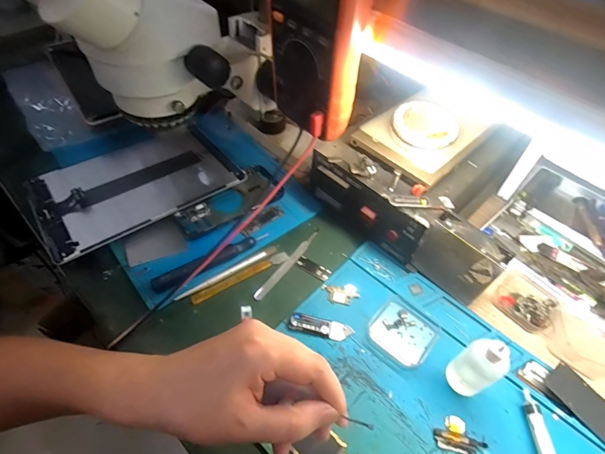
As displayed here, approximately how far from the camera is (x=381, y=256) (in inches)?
17.43

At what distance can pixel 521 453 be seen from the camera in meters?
0.321

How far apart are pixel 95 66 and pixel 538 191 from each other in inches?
22.39

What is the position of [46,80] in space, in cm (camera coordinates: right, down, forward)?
(-41.4, -23.7, 58.4)

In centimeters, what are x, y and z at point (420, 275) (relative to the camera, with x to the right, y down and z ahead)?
(14.0, 5.7, 42.8)

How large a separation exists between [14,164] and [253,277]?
1.235 feet

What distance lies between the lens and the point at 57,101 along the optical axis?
51.9 centimetres

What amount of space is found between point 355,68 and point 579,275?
374mm

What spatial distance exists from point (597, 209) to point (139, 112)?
0.601 metres

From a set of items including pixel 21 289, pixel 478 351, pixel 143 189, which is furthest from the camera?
pixel 21 289

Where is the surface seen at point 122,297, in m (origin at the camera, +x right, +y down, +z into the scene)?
(-0.195, 0.076, 0.392)

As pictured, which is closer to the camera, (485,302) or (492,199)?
(485,302)

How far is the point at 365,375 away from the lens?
35.6 cm

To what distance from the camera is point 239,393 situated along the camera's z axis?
0.221m

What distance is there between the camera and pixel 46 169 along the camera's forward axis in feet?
1.603

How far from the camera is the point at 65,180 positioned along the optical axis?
501 mm

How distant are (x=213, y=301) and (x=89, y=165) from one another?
0.963 ft

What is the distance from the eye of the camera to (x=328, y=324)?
0.383 metres

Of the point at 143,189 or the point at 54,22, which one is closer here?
the point at 54,22

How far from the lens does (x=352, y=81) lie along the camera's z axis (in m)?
0.328

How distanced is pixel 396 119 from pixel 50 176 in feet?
1.508

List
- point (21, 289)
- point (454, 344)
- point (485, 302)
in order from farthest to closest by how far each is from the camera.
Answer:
point (21, 289)
point (485, 302)
point (454, 344)

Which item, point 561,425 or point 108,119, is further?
point 108,119
